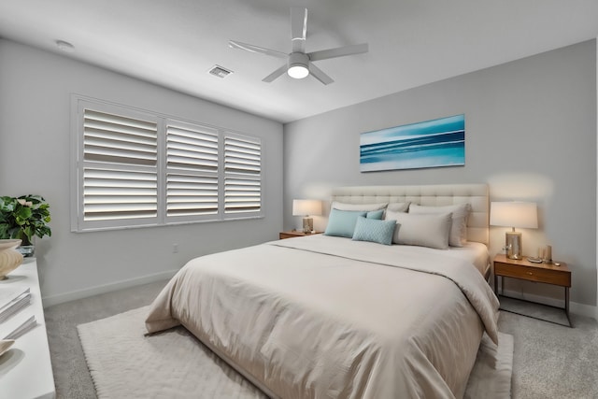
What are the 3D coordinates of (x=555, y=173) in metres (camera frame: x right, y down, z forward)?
(2.57, -0.26, 2.71)

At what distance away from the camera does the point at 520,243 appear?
2713 millimetres

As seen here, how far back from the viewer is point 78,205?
9.68 feet

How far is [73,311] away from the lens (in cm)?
263

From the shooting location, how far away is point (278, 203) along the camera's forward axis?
527 cm

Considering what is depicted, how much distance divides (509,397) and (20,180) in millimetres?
4258

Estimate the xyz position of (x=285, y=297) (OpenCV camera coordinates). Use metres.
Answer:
(-0.08, 0.55, 1.52)

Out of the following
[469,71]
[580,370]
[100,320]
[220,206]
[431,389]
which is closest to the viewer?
[431,389]

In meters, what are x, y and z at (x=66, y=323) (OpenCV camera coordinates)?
(-2.05, 1.10, 2.39)

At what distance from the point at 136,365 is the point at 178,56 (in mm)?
2798

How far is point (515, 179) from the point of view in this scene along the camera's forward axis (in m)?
2.93

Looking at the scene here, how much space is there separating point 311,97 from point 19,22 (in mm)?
3043

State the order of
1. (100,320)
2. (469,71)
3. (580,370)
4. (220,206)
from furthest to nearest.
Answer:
(220,206) > (469,71) > (100,320) > (580,370)

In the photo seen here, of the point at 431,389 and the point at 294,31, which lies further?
the point at 294,31

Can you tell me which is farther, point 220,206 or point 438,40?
point 220,206

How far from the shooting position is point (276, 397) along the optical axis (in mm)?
1489

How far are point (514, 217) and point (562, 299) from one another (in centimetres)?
97

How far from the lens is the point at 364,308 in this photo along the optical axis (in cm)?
131

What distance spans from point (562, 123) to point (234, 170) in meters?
4.12

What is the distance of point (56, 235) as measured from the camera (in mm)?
2818

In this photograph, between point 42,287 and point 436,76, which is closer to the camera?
point 42,287

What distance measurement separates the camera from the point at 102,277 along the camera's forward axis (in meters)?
3.12

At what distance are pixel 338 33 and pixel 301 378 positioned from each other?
260 centimetres
